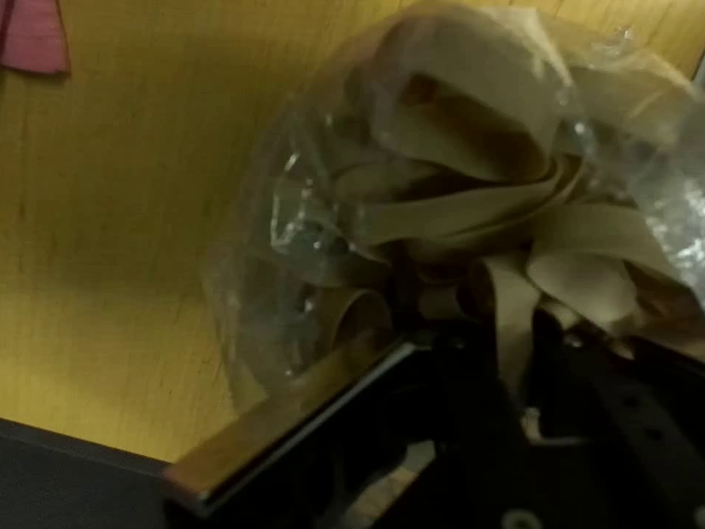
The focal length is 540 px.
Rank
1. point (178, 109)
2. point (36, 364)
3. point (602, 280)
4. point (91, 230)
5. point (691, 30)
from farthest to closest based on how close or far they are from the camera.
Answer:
1. point (36, 364)
2. point (91, 230)
3. point (178, 109)
4. point (691, 30)
5. point (602, 280)

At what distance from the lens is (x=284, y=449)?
92 millimetres

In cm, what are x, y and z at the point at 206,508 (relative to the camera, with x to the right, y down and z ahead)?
(-2.1, 3.6, 8.1)

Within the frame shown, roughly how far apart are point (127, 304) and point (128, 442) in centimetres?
11.4

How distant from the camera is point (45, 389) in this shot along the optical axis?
367 mm

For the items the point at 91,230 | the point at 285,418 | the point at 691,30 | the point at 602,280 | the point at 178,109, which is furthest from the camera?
the point at 91,230

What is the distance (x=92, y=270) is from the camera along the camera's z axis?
320 millimetres

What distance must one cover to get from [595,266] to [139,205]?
0.24 metres

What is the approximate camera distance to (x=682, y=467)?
0.07m

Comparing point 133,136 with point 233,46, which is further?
point 133,136

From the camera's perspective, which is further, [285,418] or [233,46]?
[233,46]

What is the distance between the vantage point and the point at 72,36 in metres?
0.26

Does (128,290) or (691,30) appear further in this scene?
(128,290)

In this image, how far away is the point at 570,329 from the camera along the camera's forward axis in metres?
0.12

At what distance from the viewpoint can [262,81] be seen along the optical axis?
0.26 metres

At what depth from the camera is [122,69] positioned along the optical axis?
0.873ft

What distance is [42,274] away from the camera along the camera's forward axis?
0.33m

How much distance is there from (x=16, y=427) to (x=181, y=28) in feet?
0.98

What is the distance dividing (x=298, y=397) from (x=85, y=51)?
23.2cm

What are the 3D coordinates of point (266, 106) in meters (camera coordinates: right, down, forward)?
(-0.041, -0.077, 0.266)

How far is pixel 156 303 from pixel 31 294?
0.07 meters

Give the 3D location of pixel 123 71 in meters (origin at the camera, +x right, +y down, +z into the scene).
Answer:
(-0.108, -0.092, 0.266)

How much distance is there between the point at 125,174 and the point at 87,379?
14.7cm
